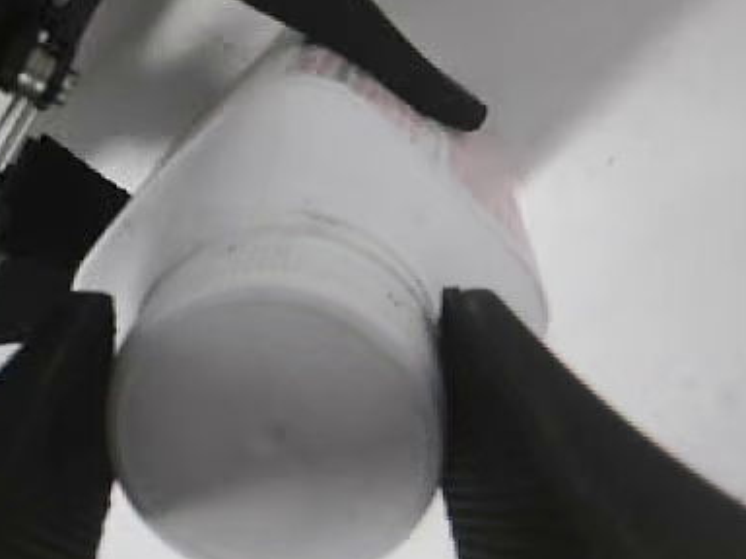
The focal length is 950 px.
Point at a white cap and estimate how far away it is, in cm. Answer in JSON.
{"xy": [274, 410], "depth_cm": 9.9}
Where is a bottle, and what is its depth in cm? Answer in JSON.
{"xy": [274, 270], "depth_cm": 9.9}
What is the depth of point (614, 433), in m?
0.085
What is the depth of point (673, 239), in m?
0.211
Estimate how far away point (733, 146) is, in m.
0.203
